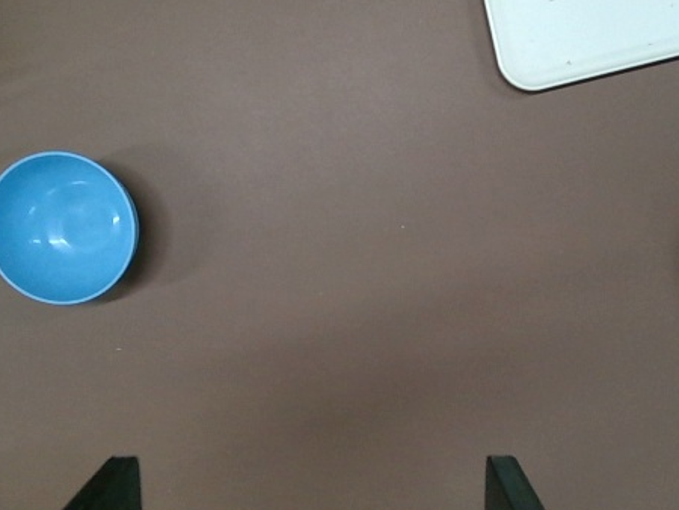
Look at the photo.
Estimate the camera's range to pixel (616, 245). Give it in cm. The camera is 55.5 centimetres from pixel (616, 245).
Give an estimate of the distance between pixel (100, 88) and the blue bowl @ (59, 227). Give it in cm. Around 13.6 centimetres, point to point.
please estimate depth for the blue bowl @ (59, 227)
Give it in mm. It's about 555 millimetres away.
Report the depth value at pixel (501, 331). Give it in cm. The depth is 56.6 centimetres.
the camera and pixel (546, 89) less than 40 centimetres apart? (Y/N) N
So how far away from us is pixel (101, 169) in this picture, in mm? 511 millimetres or so.
